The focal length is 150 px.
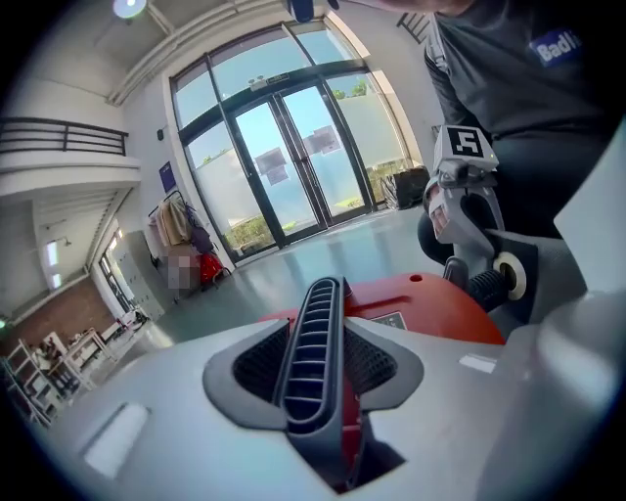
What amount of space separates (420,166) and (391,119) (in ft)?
3.245

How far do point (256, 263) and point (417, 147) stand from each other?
2951mm

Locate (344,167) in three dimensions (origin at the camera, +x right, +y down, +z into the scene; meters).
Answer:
(0.487, -1.217, 2.043)

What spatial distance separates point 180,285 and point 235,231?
1.257m

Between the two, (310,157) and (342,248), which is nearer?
(342,248)

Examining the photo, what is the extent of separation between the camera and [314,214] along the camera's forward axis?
2222mm

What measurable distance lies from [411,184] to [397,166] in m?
0.606

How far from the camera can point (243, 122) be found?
1.739 m

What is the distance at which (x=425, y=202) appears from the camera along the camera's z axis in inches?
9.07

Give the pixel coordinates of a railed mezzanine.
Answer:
(63, 148)

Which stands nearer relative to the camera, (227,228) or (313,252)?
(313,252)

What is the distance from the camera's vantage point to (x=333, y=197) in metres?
2.177

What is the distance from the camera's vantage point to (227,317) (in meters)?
1.015

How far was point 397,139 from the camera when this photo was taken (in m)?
1.882

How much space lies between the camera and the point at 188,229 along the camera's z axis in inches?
63.86

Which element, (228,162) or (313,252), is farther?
(228,162)

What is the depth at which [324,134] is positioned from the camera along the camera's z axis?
1.876 metres

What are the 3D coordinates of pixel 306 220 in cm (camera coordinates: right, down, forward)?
(-8.8, -43.2, 225.7)
